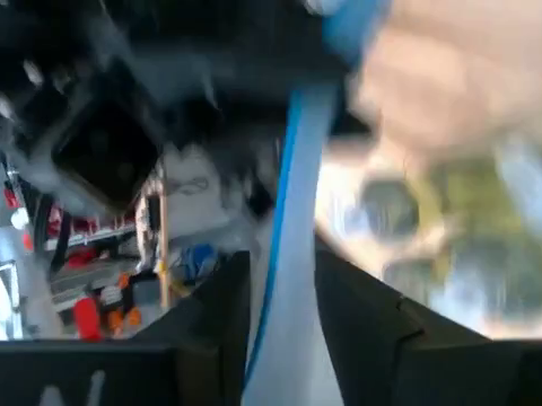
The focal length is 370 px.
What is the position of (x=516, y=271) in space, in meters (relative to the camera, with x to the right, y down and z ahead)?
(0.144, 0.040, 0.220)

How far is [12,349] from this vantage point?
1.30 inches

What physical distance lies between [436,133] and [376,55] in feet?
0.469

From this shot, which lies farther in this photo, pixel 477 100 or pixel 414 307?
pixel 477 100

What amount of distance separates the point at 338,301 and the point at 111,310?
306.3 centimetres

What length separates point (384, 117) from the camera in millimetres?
535

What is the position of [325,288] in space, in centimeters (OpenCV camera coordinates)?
(1.4, 2.2, 9.5)

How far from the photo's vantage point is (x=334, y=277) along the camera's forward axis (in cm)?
8.8

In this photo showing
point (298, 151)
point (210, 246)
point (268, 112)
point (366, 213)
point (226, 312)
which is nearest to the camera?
point (226, 312)

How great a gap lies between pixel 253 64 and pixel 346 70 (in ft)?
0.092

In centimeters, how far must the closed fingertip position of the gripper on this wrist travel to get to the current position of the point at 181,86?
7.7

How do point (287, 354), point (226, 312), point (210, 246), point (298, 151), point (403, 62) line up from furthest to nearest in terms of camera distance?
point (210, 246) > point (403, 62) > point (298, 151) > point (287, 354) > point (226, 312)

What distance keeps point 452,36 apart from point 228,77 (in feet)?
1.338

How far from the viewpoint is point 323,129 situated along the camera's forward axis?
0.388ft

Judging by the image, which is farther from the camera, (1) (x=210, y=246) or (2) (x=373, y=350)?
(1) (x=210, y=246)

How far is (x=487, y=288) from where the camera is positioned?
217 mm

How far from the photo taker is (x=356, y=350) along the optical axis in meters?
0.076

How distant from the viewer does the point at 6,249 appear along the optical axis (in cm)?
429.9

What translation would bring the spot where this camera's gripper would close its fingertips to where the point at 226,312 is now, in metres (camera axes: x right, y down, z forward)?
(-0.013, 0.000, -0.042)

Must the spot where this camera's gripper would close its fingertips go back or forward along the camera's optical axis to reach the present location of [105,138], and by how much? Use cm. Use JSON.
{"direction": "forward", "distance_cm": 4.9}

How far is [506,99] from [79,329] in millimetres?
3028

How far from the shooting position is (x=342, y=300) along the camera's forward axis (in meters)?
0.083

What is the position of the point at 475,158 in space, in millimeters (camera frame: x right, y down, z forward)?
(190, -42, 349)

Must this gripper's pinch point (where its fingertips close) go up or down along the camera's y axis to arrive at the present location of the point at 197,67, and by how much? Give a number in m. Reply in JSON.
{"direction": "up", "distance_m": 0.066}

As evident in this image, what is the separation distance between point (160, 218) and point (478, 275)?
2.114 metres

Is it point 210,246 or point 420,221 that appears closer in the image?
point 420,221

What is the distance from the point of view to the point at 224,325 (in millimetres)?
63
